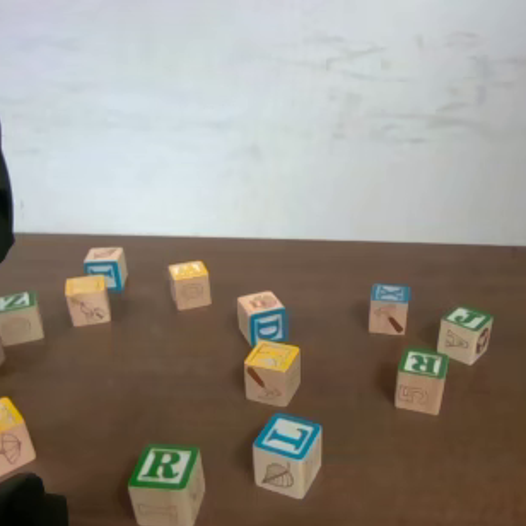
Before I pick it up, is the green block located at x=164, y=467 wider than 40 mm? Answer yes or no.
No
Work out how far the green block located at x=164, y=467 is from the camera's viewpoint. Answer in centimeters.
28.7
